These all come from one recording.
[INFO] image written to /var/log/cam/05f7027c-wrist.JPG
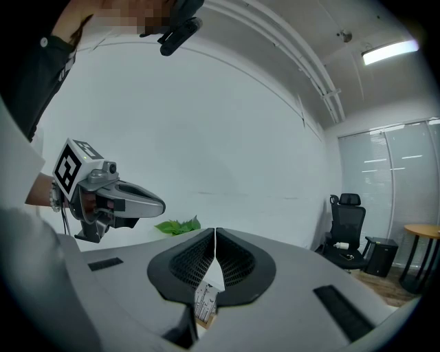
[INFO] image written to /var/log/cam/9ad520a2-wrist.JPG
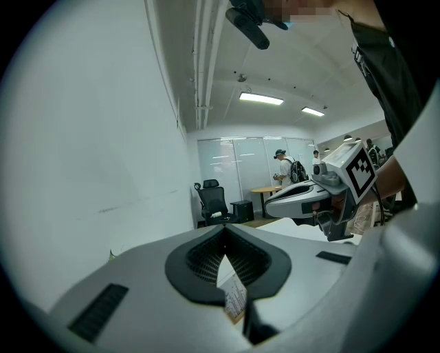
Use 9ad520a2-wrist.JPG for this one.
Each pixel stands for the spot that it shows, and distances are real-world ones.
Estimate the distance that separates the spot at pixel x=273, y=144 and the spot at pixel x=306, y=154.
About 1.763m

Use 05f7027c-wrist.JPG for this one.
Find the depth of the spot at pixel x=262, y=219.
About 0.669m

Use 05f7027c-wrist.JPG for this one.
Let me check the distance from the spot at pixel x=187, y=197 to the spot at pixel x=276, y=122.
About 0.941m

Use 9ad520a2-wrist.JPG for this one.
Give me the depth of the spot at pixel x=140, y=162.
About 0.449m

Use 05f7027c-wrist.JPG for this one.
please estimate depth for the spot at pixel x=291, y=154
About 0.871m

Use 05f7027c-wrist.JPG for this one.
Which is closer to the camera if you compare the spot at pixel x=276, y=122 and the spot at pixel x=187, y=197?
The spot at pixel x=187, y=197

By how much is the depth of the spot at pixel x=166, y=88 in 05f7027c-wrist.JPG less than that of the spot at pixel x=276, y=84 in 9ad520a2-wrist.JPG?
1.649m

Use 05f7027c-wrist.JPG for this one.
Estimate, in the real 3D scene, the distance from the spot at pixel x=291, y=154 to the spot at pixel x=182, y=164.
About 0.962m

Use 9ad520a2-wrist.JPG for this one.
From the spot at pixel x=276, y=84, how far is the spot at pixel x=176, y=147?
About 3.051m

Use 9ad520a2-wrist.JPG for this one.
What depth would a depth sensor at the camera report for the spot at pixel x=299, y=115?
About 3.428m

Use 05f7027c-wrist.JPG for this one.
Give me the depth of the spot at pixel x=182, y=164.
About 0.480m

